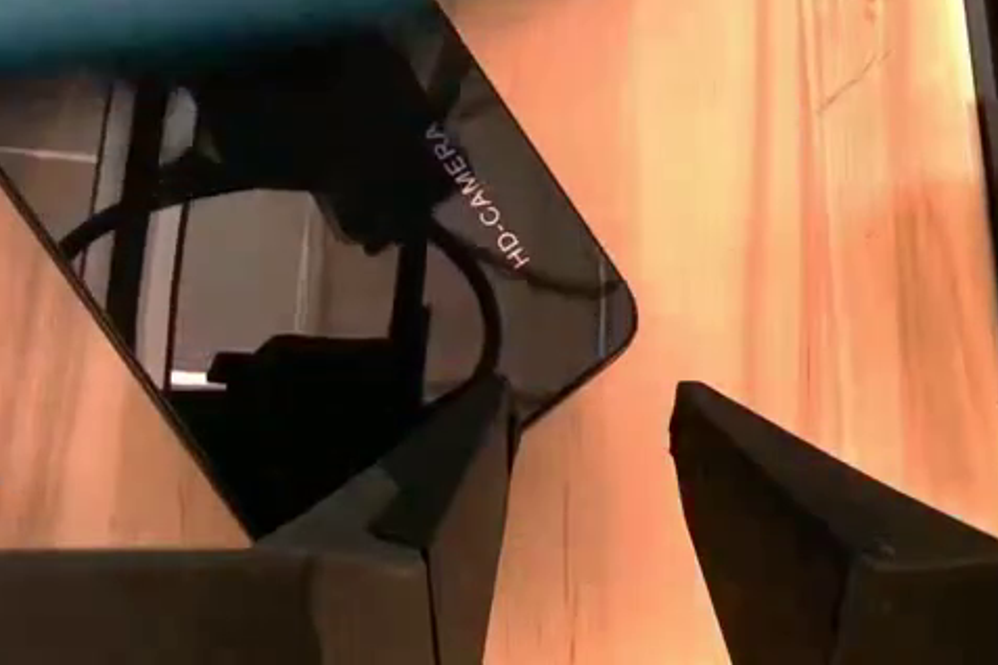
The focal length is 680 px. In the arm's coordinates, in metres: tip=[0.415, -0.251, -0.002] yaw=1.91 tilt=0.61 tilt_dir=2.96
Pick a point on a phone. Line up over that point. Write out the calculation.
Phone: at (277, 270)
Spot straight below the gripper: (588, 412)
Error right in the image ≈ -0.049 m
Error up in the image ≈ 0.020 m
Image right, in the arm's axes = (cos(yaw), sin(yaw)) = (cos(1.91), sin(1.91)) = (-0.333, 0.943)
Image up, in the arm's axes = (-sin(yaw), cos(yaw)) = (-0.943, -0.333)
Move = error right × image right + error up × image up = -0.049 × (-0.333, 0.943) + 0.020 × (-0.943, -0.333) = (-0.003, -0.053) m
Goal = tip + move = (0.415, -0.251) + (-0.003, -0.053) = (0.412, -0.304) m
Distance to move = √((-0.003)² + (-0.053)²) = 0.053 m
Already lined up (within 0.02 m)? 0.053 ≥ 0.02, so no
